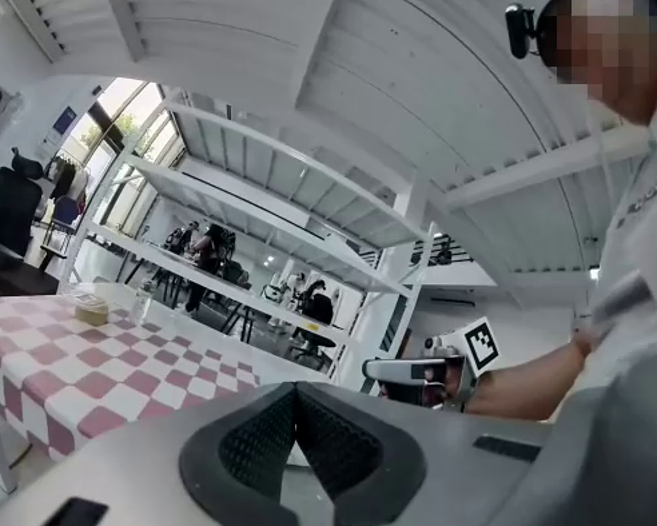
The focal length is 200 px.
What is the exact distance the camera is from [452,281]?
4094 mm

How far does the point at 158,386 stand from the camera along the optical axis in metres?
0.32

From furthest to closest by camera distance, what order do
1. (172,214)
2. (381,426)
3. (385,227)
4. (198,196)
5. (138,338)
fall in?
(172,214) → (385,227) → (198,196) → (138,338) → (381,426)

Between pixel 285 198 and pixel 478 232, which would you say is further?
pixel 478 232

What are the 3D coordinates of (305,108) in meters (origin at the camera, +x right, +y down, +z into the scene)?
(-0.170, -1.463, 1.690)

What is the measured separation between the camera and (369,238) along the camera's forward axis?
1797mm

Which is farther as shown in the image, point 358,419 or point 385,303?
point 385,303

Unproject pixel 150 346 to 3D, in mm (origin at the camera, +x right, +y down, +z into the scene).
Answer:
(-559, 257, 454)

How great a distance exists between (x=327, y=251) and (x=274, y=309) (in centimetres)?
41.7

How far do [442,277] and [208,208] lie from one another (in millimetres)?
4608

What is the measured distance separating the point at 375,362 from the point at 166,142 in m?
7.79

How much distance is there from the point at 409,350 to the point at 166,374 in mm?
5492

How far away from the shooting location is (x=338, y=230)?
5.914 feet

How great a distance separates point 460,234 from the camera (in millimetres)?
2456

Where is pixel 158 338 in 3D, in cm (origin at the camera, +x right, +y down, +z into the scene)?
(-59.8, 26.0, 52.9)

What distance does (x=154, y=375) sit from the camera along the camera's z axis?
1.121 feet

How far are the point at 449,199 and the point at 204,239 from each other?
3036 millimetres

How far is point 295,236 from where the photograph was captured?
3.440ft

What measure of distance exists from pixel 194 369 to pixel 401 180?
2264 millimetres

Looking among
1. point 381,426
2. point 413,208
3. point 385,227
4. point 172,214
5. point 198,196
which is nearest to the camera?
point 381,426

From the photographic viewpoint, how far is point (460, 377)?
0.21m

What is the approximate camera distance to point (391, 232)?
1.55 meters

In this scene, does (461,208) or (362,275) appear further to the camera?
(461,208)
